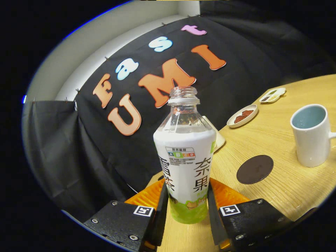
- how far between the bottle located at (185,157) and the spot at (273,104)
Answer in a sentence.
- The vector from the bottle located at (185,157) to the spot at (273,104) has a length of 55.9 centimetres.
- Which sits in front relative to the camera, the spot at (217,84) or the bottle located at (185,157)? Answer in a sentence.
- Comparing how far the spot at (217,84) and the bottle located at (185,157) are from the camera, the nearer is the bottle located at (185,157).
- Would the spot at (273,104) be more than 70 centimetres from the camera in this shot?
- no
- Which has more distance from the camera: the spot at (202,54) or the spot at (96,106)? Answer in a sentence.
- Seen from the camera, of the spot at (96,106) and the spot at (202,54) the further one is the spot at (96,106).
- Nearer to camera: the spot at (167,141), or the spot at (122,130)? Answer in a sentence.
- Measured from the camera, the closer of the spot at (167,141) and the spot at (122,130) is the spot at (167,141).
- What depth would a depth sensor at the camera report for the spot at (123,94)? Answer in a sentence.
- From the lens, the spot at (123,94) is about 80.9 centimetres away.
